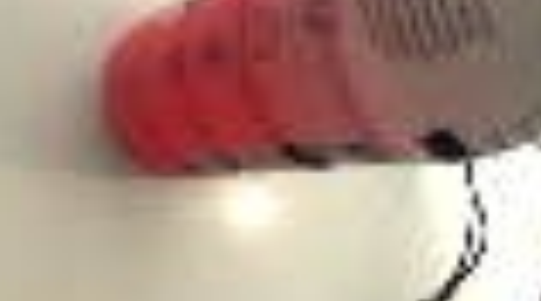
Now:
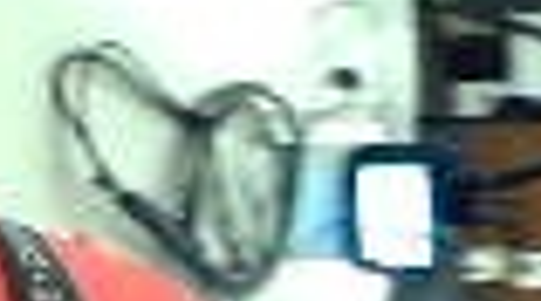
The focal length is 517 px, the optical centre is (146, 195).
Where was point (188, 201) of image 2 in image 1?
out of view
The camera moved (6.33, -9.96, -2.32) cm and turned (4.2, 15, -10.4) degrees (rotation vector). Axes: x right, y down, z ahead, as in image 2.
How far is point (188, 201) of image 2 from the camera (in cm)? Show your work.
Match in image 1: out of view, so can't triangulate
Estimated depth ≈ 38.3 cm
